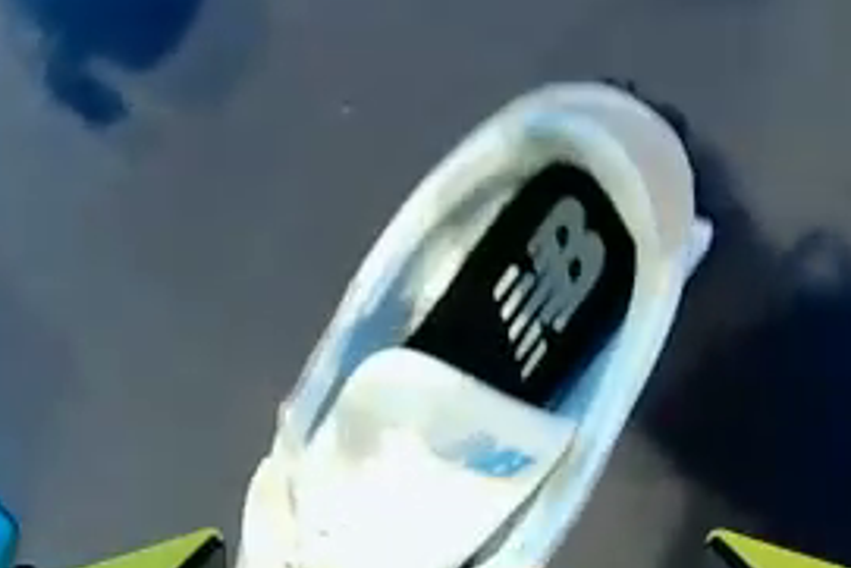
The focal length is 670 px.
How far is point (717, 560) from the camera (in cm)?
9.5
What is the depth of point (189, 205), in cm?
30.3
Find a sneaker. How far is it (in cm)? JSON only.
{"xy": [463, 418], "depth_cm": 17.1}
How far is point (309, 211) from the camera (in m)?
0.290
